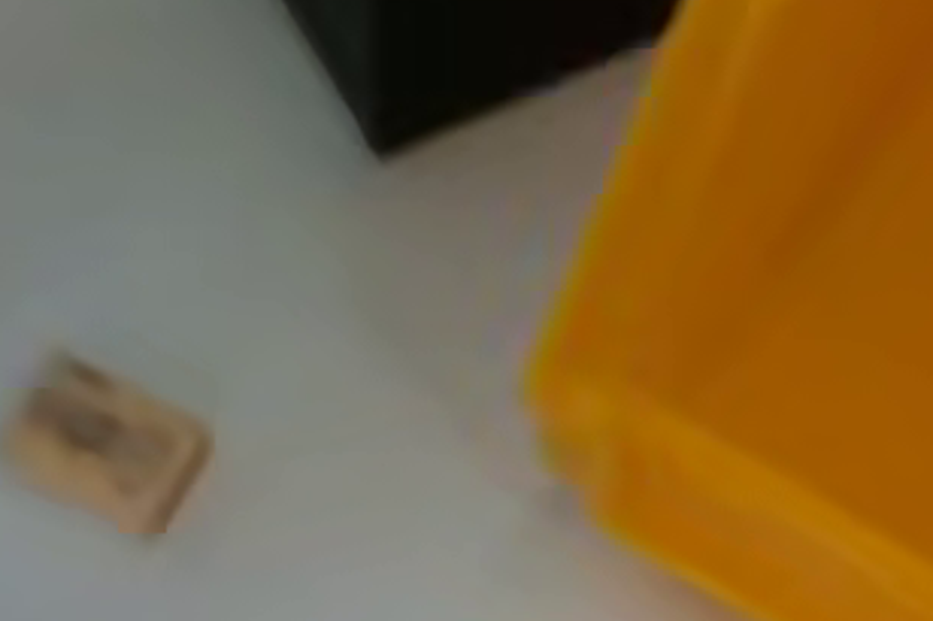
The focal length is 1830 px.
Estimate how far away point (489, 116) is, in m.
0.36
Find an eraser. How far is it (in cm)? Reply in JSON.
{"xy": [104, 440], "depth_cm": 32.1}
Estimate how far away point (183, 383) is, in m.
0.34
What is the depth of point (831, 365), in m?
0.33
